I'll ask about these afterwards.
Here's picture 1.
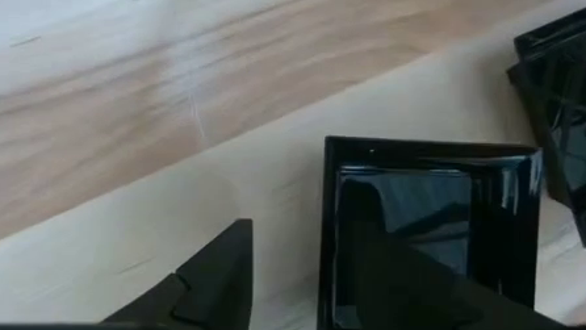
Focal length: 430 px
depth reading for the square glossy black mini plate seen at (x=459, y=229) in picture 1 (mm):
121
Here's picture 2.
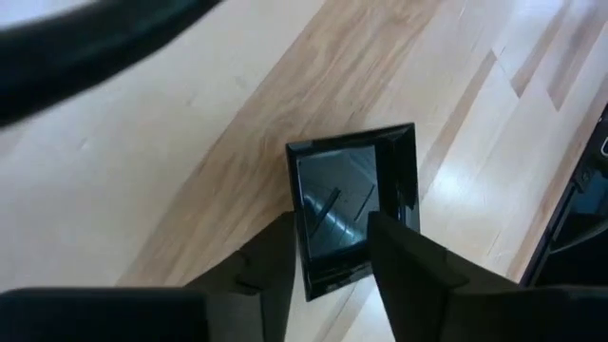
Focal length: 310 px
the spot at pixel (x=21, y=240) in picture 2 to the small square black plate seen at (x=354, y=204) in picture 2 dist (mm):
113
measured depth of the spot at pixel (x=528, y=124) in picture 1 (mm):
138
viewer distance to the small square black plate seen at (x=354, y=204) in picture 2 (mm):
131
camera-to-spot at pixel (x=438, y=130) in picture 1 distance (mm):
130
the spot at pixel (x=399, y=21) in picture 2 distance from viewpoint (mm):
144
